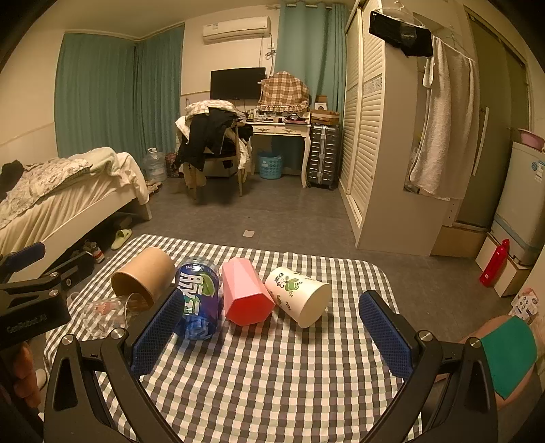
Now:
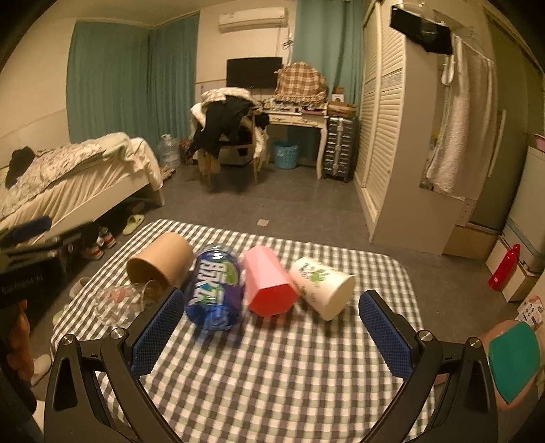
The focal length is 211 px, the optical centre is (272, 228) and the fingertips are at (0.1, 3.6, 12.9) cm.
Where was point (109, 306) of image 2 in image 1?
[97, 319]
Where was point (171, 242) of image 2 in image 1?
[151, 256]
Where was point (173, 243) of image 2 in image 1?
[154, 257]
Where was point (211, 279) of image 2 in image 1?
[188, 291]
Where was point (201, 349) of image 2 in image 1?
[183, 358]
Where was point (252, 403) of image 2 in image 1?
[232, 408]
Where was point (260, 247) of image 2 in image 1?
[237, 259]
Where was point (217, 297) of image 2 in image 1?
[194, 308]
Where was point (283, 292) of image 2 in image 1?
[258, 301]
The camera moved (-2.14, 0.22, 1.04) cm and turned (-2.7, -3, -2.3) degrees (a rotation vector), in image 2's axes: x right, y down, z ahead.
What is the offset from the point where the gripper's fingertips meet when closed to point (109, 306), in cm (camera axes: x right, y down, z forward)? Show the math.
In image 1: (97, 319)
Lens distortion: too large to triangulate
Depth by eye: about 19.3 cm
Right of the camera: about -20.6 cm
Down from the camera: about 9.9 cm
From the fingertips = (right, down, depth) - fingertips = (-20.6, 9.9, 19.3) - (0.1, 3.6, 12.9) = (-20.7, 6.3, 6.4) cm
Between the fingers? no
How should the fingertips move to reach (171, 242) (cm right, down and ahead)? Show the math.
In image 1: (151, 256)
Lens distortion: too large to triangulate
Depth by eye: about 28.4 cm
Right of the camera: about -14.8 cm
Down from the camera: about 2.1 cm
From the fingertips = (right, down, depth) - fingertips = (-14.8, 2.1, 28.4) - (0.1, 3.6, 12.9) = (-14.9, -1.5, 15.5) cm
Between the fingers? no
